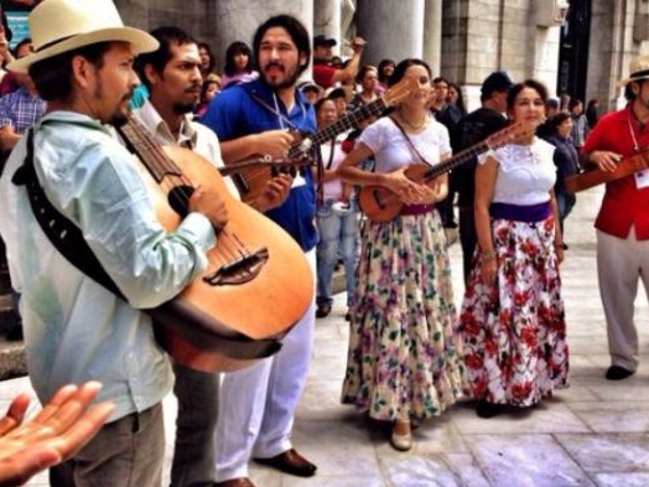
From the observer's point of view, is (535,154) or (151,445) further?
(535,154)

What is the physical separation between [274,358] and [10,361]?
226cm

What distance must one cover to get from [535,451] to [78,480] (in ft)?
8.38

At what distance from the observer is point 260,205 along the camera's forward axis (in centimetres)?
308

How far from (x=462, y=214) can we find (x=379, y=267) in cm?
218

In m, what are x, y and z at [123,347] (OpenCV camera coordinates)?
(-0.52, 0.27, 1.92)

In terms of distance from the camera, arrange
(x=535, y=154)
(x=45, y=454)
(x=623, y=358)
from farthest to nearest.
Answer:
(x=623, y=358)
(x=535, y=154)
(x=45, y=454)

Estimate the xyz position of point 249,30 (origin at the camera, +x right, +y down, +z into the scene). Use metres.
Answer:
(-0.67, -1.89, 6.74)

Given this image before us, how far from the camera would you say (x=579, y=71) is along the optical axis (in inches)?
778

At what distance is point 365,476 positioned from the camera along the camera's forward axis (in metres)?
3.50

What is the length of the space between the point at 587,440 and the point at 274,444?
1.66 meters

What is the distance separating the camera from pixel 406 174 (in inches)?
155

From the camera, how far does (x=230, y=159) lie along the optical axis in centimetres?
319

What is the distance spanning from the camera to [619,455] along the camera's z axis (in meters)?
3.81

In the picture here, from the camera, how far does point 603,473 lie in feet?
11.8

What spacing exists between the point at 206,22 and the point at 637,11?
552 inches

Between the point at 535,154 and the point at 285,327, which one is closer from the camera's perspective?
the point at 285,327

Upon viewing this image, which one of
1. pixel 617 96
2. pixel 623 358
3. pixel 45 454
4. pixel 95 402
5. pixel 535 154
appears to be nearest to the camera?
pixel 45 454

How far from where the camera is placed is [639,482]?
3.50 metres

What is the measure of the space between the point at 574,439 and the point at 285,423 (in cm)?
155

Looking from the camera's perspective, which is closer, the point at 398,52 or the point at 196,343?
the point at 196,343

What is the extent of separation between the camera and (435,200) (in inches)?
154

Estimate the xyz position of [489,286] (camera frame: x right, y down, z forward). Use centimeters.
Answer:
(94, 25, 436)
